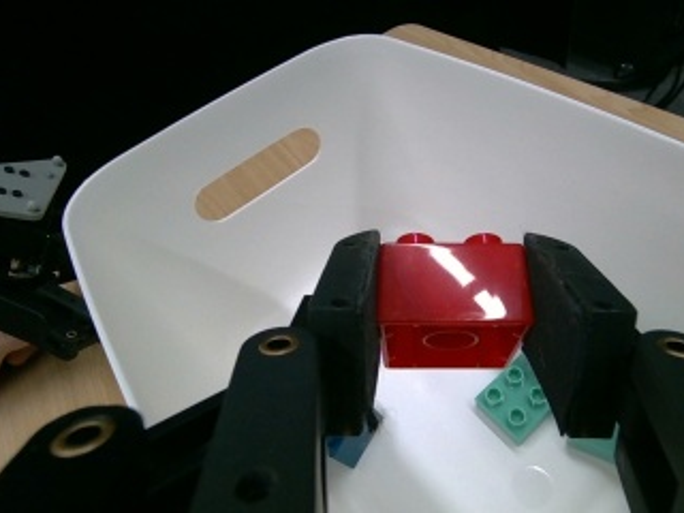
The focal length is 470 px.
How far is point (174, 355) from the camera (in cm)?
20.3
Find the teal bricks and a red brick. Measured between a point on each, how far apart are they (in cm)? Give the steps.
Teal bricks: pixel (511, 398), depth ~ 24.6 cm
Red brick: pixel (454, 302), depth ~ 9.8 cm
Offset in the image plane ~ 7.9 cm
Depth offset = 24.6 - 9.8 = 14.8 cm
Total distance = sqrt(offset in the image plane**2 + depth offset**2) = sqrt(7.9**2 + 14.8**2) = 16.8 cm
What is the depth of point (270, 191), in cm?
28.1
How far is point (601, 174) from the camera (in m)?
0.190
